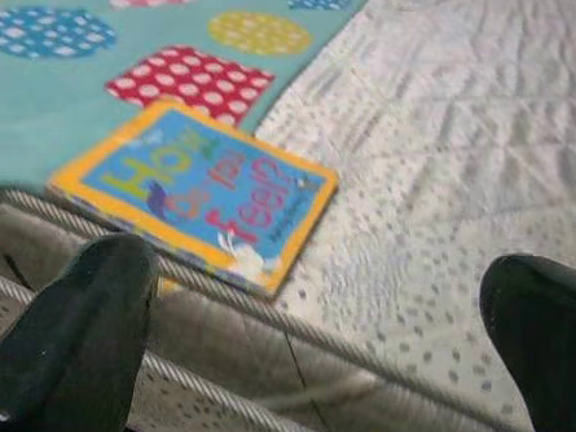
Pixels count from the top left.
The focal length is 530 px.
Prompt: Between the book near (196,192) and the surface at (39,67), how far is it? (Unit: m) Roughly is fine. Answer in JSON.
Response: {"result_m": 0.23}

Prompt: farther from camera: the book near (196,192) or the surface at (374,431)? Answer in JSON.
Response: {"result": "book near (196,192)"}

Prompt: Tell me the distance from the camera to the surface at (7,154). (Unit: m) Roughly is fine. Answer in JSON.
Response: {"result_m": 0.41}

